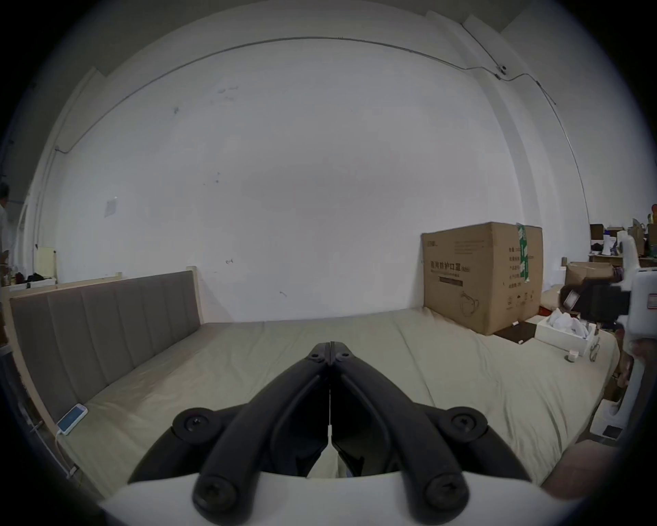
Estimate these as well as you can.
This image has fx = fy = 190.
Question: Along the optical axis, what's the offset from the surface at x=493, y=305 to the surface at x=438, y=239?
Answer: Looks like 41.1 cm.

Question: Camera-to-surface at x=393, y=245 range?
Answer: That's 120.8 cm.

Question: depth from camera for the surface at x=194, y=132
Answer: That's 105.4 cm.

